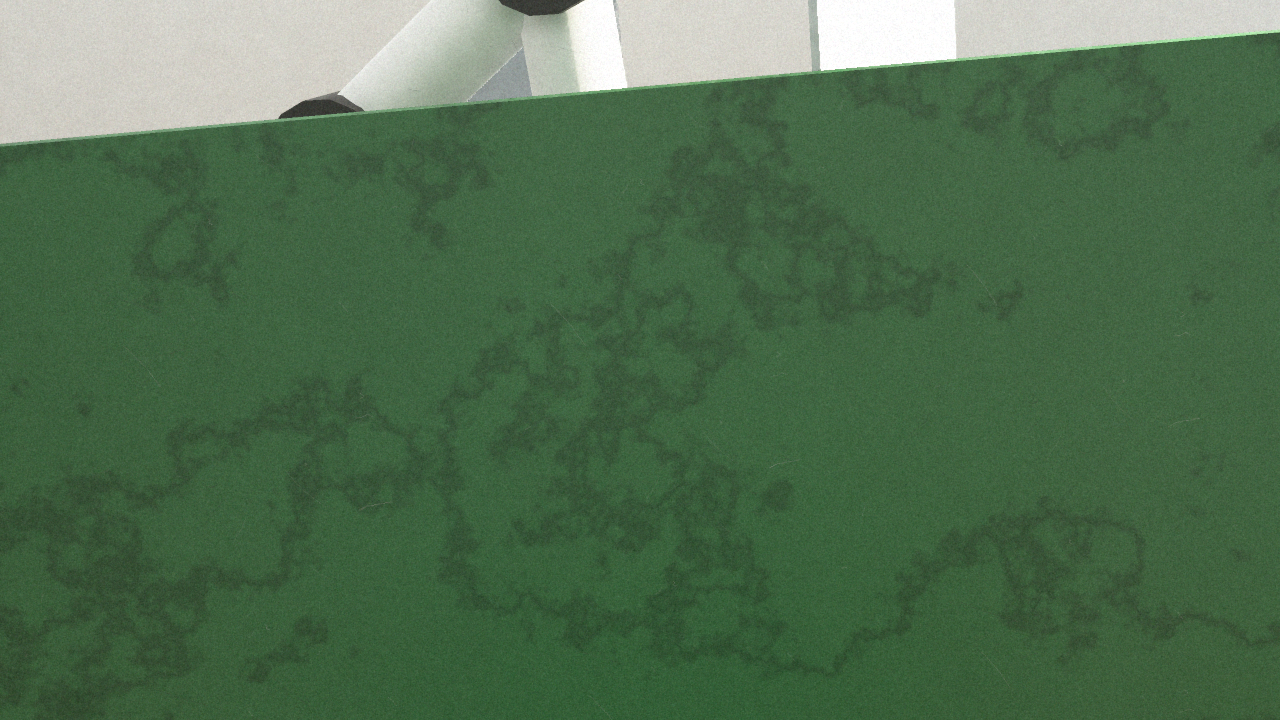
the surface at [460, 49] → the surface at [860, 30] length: 0.31 meters
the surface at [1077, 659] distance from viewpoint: 1.07 meters
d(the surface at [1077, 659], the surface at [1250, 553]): 0.13 meters
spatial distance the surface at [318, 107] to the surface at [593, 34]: 0.22 meters
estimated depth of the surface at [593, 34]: 1.30 meters
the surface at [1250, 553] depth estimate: 1.07 meters
